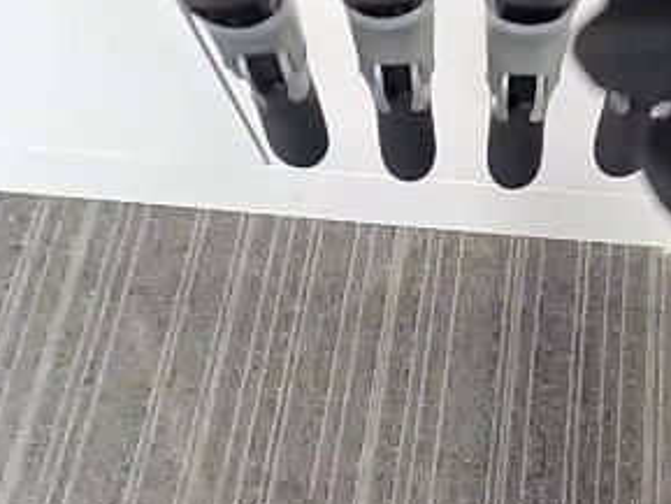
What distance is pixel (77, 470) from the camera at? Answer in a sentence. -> From where the picture was taken, pixel (77, 470) is about 68.1 centimetres away.
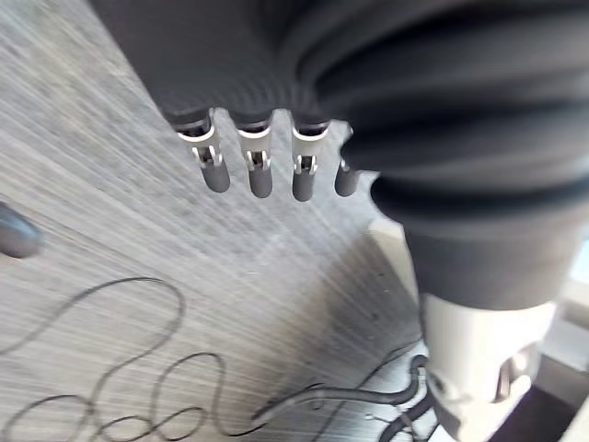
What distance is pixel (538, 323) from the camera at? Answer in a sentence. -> From where the picture was taken, pixel (538, 323) is about 9.3 centimetres away.
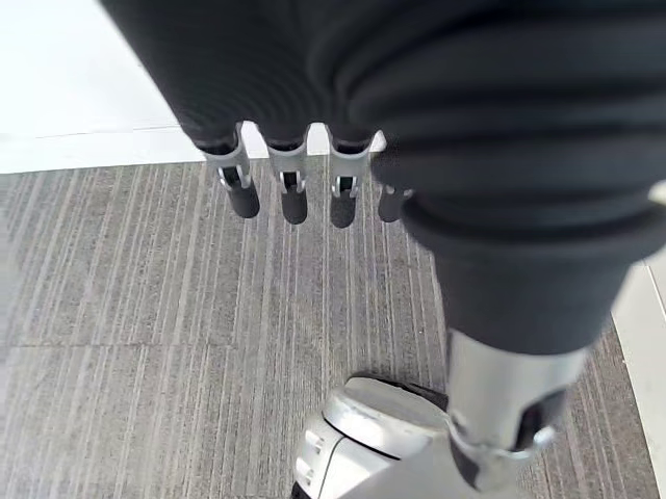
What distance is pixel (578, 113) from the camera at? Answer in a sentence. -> From where the picture was taken, pixel (578, 113) is about 4.7 centimetres away.
